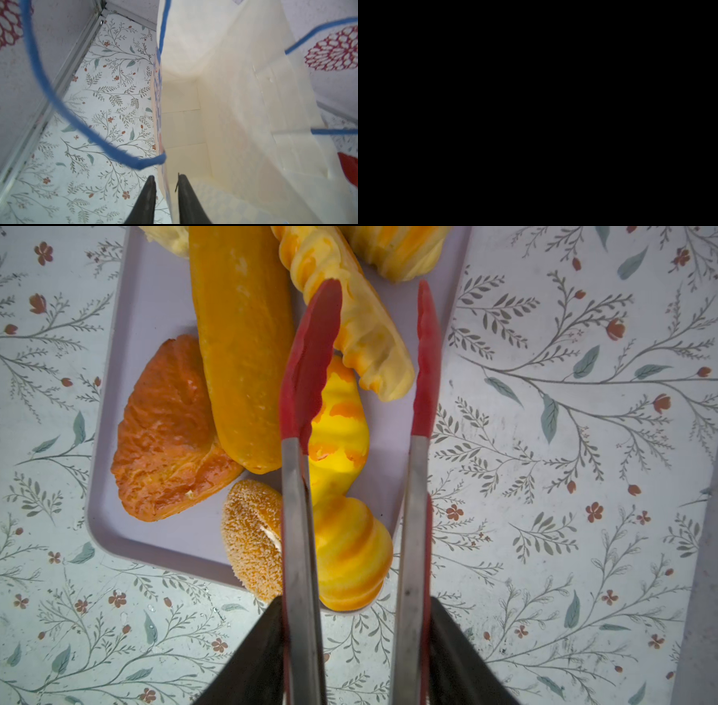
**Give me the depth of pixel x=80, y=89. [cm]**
33.8

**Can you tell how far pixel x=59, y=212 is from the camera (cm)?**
27.7

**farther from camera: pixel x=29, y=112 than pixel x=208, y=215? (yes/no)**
Yes

